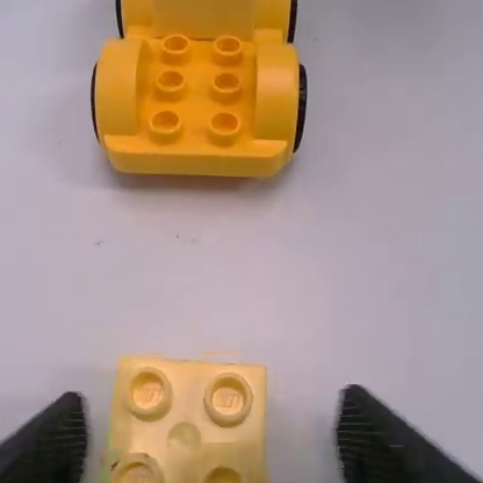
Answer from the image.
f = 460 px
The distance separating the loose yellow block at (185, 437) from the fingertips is 0.4 in.
